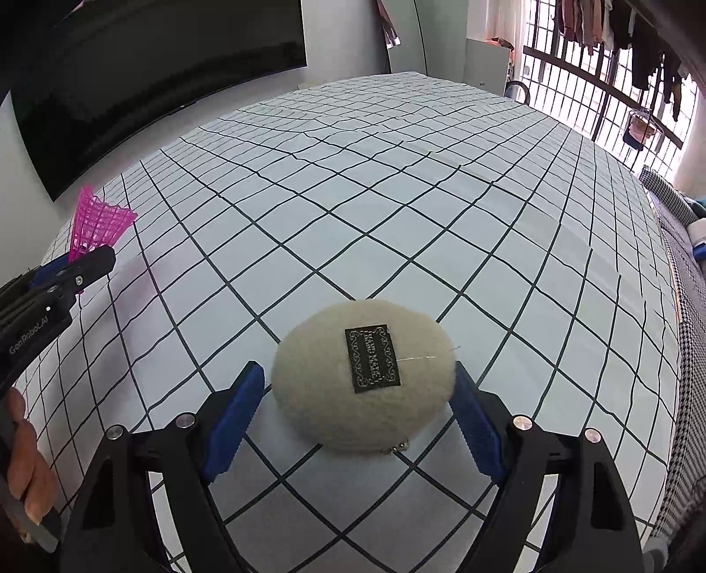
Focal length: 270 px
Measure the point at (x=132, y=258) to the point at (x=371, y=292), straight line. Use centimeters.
22.6 centimetres

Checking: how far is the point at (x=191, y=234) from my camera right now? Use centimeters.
19.9 centimetres

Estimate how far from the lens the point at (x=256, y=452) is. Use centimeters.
10.8 centimetres

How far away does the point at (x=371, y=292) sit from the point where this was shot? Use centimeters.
15.8 centimetres

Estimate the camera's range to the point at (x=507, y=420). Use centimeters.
7.3 centimetres

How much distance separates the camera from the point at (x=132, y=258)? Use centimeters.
19.1 centimetres

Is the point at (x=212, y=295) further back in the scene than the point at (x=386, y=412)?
yes

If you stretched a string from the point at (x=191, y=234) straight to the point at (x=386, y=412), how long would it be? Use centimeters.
21.2 centimetres

